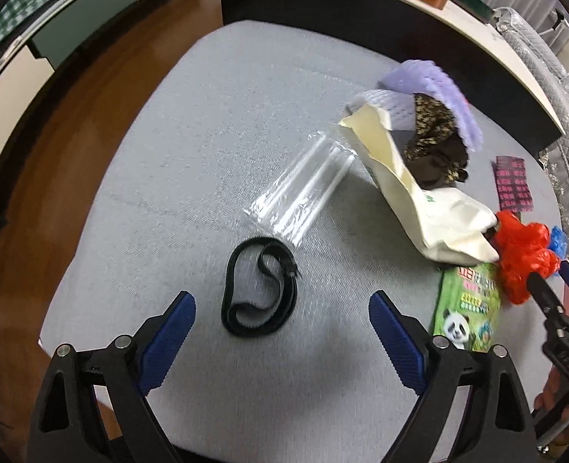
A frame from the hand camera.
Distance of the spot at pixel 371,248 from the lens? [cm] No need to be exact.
17

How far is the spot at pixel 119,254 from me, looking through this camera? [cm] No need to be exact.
15

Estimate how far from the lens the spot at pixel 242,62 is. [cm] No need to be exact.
20

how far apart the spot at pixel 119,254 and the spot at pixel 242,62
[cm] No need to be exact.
22

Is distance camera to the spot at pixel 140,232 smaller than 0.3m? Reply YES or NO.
YES

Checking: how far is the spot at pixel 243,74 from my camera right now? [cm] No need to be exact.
20

